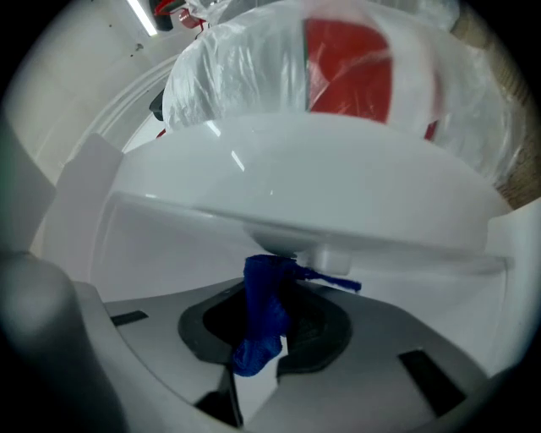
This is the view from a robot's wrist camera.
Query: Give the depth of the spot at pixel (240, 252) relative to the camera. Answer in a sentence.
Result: I'd say 0.192 m.
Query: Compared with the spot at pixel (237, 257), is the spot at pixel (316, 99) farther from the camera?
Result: nope
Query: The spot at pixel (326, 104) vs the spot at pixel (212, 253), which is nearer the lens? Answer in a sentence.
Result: The spot at pixel (326, 104) is closer to the camera.
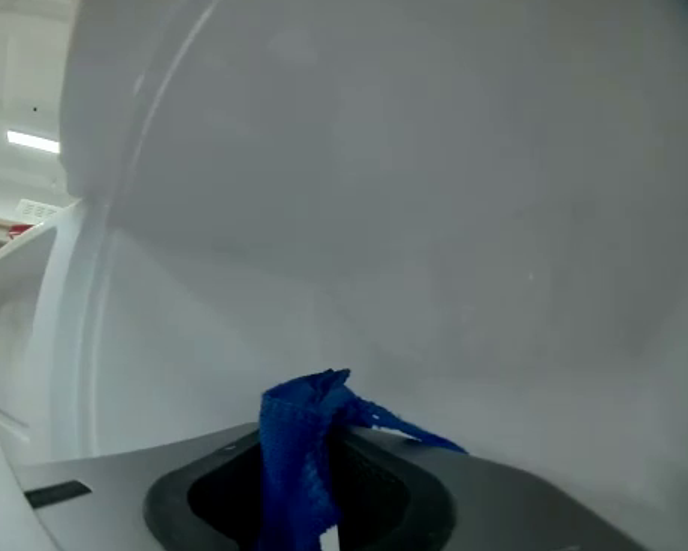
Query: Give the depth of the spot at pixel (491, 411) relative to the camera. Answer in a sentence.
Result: I'd say 0.111 m.
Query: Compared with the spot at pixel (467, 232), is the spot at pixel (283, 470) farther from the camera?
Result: nope
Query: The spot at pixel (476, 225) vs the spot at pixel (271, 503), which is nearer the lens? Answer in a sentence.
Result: The spot at pixel (271, 503) is closer to the camera.
